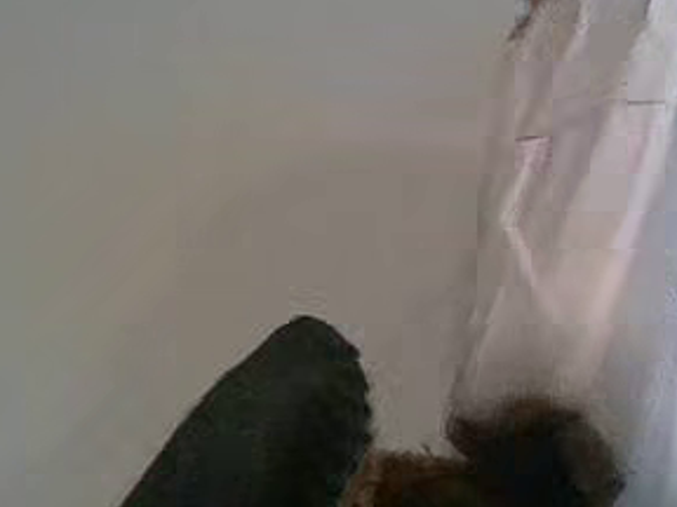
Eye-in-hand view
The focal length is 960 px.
closer to camera (the spot at (523, 411) vs the spot at (27, 454)) = The spot at (523, 411)
sensor-to-spot at (527, 170) distance = 3.5 inches
the crumpled white paper scrap at pixel (607, 238) depth (from camera) = 3.1 inches
estimated depth of the spot at (584, 498) = 2.9 inches
the spot at (527, 186) z distance from camera = 3.4 inches
the spot at (342, 400) depth value = 3.5 inches
3D distance between the crumpled white paper scrap at pixel (607, 238) and the spot at (342, 400) = 1.1 inches
the spot at (243, 496) z distance from camera = 2.9 inches
